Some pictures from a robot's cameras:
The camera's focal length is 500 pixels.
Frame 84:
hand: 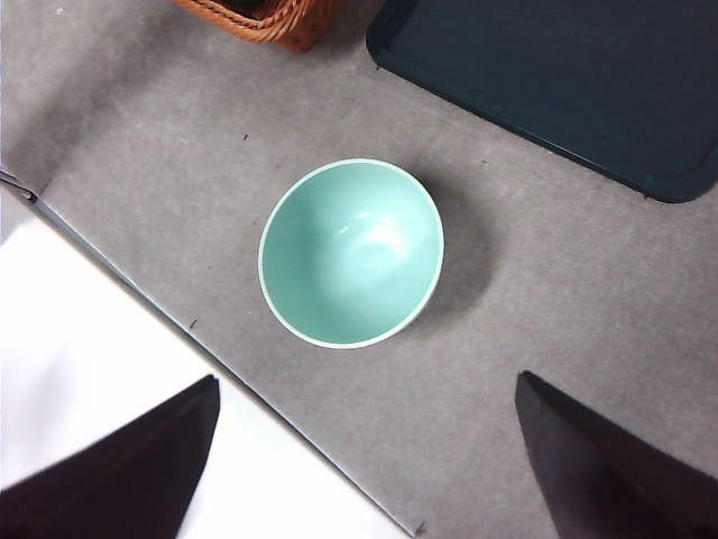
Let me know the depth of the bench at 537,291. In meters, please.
~0.323 metres

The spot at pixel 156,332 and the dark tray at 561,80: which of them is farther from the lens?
the spot at pixel 156,332

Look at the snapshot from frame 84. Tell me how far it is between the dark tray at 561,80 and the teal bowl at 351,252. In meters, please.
~0.186 metres

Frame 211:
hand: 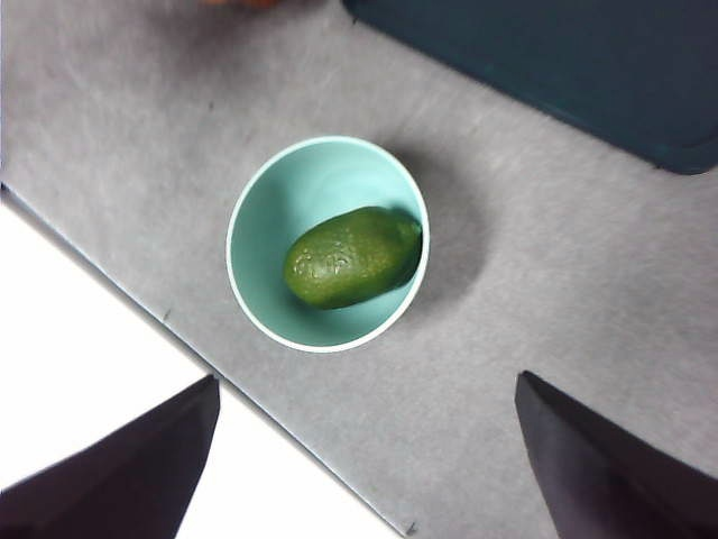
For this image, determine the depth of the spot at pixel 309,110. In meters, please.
~0.354 metres

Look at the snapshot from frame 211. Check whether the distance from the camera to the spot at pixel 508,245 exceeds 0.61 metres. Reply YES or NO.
NO

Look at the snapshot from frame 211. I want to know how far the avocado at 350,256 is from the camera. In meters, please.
~0.269 metres

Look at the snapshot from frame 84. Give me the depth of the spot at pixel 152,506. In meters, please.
~0.092 metres

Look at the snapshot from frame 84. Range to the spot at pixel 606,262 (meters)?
~0.315 metres

